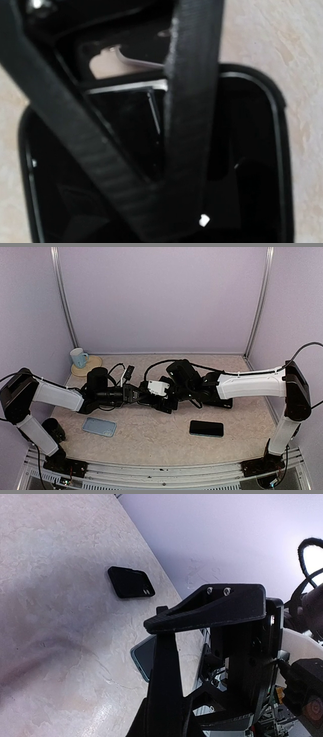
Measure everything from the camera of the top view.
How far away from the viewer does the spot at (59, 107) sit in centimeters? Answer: 6.9 cm.
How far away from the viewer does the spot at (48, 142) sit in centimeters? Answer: 8.2 cm.
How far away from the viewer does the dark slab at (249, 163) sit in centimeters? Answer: 7.4 cm.
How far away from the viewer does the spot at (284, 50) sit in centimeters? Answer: 39.1 cm.
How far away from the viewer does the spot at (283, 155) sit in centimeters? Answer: 7.2 cm.
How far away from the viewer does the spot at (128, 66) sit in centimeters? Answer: 28.1 cm.
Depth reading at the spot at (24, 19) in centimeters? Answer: 6.3 cm.
